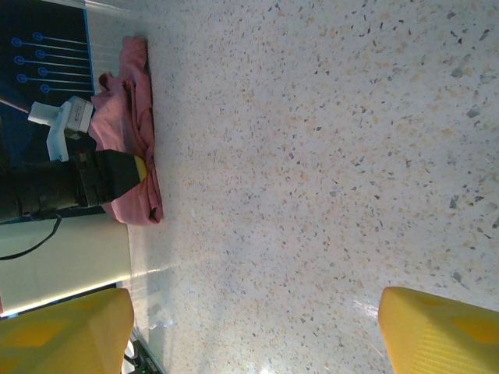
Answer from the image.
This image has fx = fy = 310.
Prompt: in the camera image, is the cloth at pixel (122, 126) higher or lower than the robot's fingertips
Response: higher

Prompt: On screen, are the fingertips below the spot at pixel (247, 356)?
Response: no

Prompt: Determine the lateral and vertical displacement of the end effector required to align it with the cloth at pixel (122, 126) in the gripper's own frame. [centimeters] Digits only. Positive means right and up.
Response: [-17.3, -3.0]

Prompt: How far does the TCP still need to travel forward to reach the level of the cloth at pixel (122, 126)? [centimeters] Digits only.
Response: 32.8

